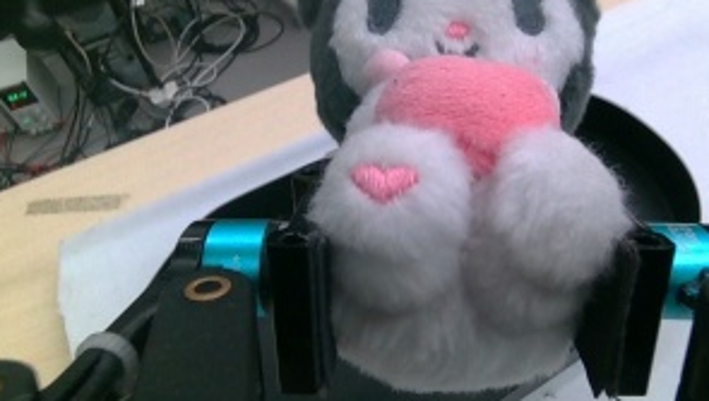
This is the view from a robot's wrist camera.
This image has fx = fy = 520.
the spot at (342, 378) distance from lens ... 9.8 inches.
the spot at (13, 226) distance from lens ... 14.1 inches.
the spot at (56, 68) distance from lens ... 56.6 inches.
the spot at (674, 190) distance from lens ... 10.7 inches.
